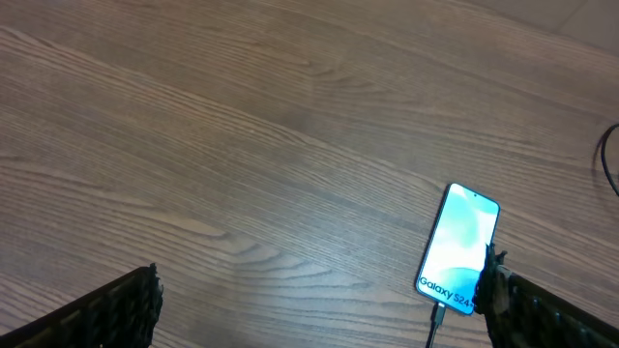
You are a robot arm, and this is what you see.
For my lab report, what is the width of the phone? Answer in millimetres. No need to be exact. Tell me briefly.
I'd put it at 71 mm.
